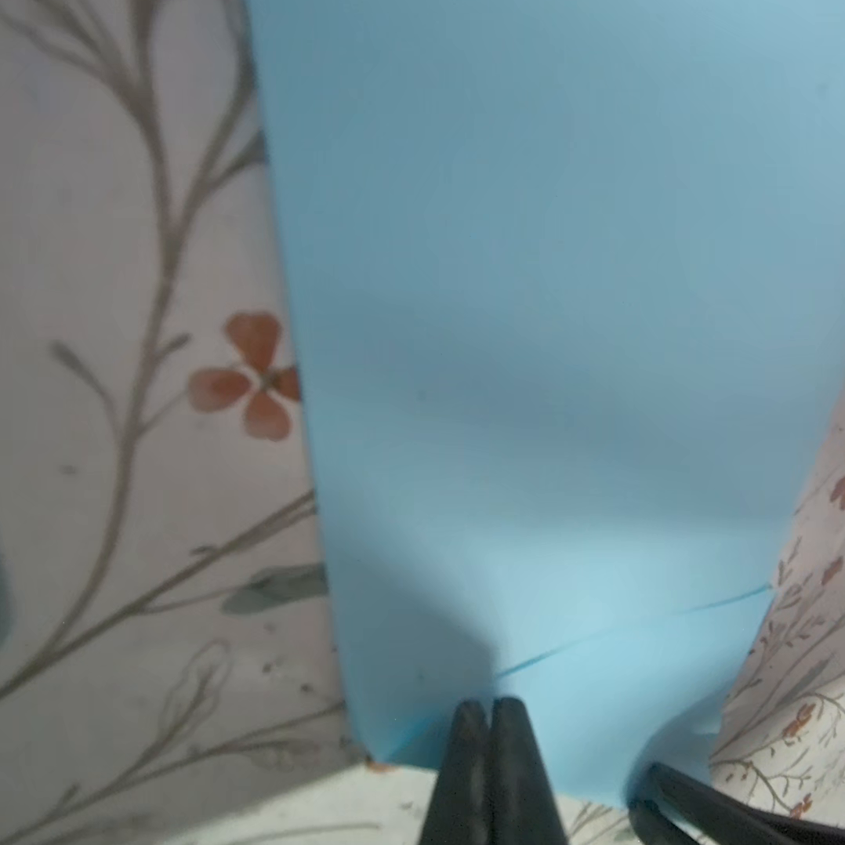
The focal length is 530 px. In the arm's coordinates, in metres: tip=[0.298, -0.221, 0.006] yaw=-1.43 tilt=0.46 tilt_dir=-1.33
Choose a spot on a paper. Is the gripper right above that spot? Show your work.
Paper: pixel (594, 167)
Going straight down, the gripper lands at: (475, 704)
Gap right in the picture ≈ 0.017 m
Gap up in the picture ≈ 0.085 m
Picture right, in the arm's axes = (cos(yaw), sin(yaw)) = (cos(-1.43), sin(-1.43)) = (0.140, -0.990)
Picture up, in the arm's axes = (-sin(yaw), cos(yaw)) = (0.990, 0.140)
Move = gap right · picture right + gap up · picture up = 0.017 · (0.140, -0.990) + 0.085 · (0.990, 0.140) = (0.087, -0.005) m
New position = tip + move = (0.298, -0.221) + (0.087, -0.005) = (0.385, -0.226) m
Distance to move = √(0.087² + (-0.005)²) = 0.087 m
Lined up (within 0.02 m)? 0.087 ≥ 0.02, so no
